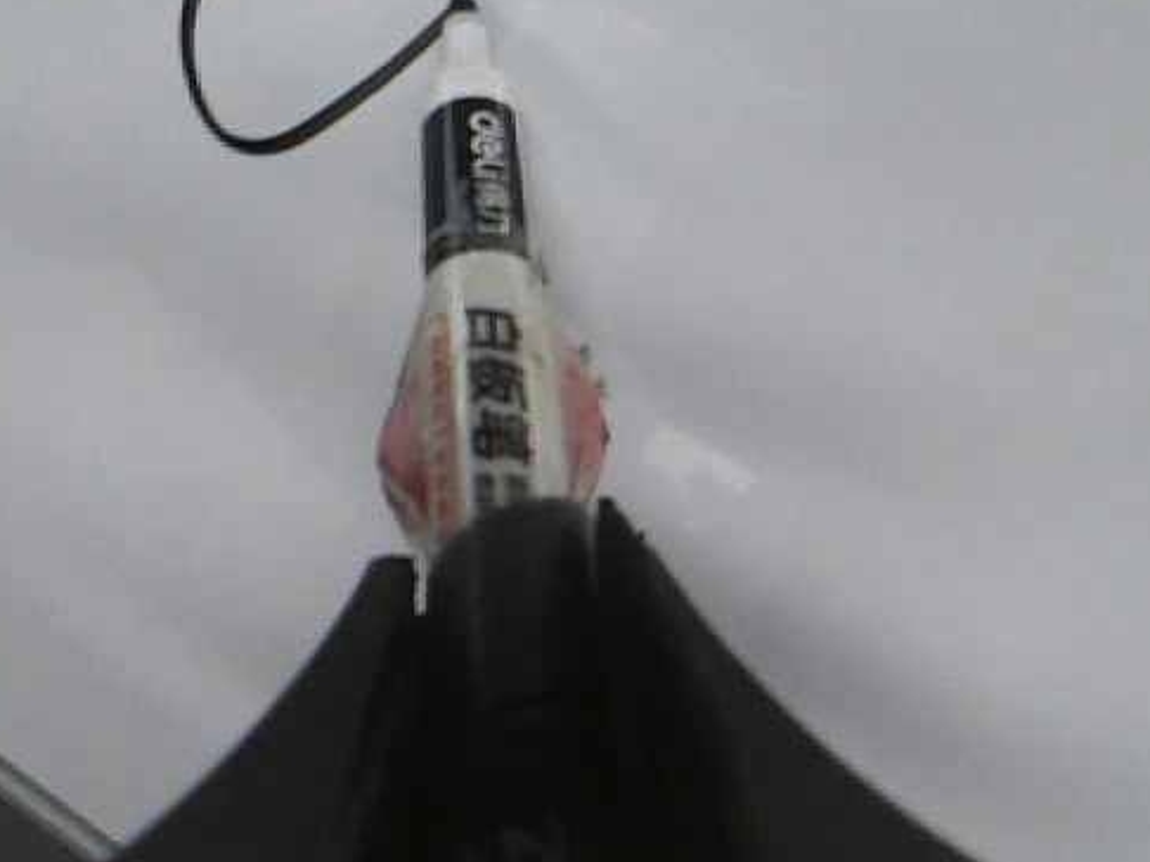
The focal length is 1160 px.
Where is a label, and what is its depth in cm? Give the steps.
Pixel: (474, 190)
Edges: (424, 184), (521, 181)
Size in the image = sqrt((521 - 424)^2 + (184 - 181)^2) = 97 px
True size: about 1.3 cm
Depth = focal length * true size / size in the image = 1160 * 1.3 / 97 = 15.5 cm
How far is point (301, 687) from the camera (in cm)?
8.8
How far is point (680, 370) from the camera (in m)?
0.197
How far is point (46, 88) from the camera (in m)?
0.234
